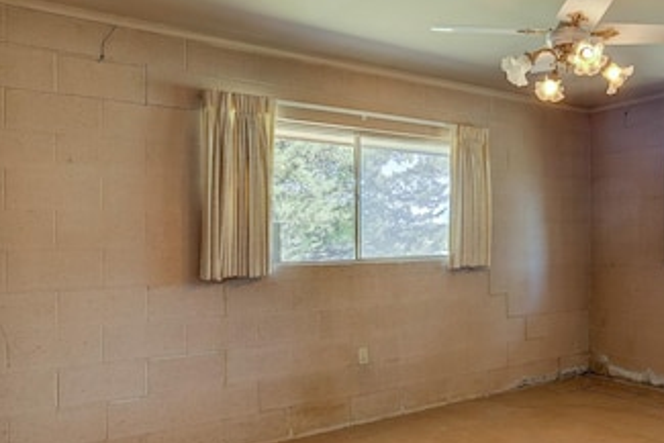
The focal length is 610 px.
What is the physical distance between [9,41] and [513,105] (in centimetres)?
353

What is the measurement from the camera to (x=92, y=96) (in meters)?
3.68

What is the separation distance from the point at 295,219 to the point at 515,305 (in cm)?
213

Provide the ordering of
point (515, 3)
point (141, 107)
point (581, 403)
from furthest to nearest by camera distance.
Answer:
1. point (581, 403)
2. point (141, 107)
3. point (515, 3)

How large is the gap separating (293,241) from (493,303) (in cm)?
183

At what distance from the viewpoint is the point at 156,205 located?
3.81 metres

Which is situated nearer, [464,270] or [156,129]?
[156,129]

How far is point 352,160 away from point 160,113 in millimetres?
1281

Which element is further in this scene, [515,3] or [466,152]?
[466,152]

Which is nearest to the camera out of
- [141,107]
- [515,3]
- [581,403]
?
[515,3]

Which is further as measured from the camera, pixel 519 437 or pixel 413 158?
pixel 413 158

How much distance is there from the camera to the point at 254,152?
394cm

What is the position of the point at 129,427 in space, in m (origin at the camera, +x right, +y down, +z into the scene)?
(-1.10, 1.17, 3.72)

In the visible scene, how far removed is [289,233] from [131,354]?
117 centimetres

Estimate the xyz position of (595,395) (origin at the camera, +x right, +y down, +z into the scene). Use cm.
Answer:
(217, 144, 467)

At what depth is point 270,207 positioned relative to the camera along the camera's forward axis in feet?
13.1

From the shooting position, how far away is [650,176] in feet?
16.0

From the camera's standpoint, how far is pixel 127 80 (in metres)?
3.76

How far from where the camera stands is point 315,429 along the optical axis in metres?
4.22

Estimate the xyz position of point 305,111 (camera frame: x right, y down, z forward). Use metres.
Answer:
(-0.15, -0.74, 4.24)

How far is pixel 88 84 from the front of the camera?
3.68m

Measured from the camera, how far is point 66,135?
3619 mm

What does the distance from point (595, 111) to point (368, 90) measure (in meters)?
2.39
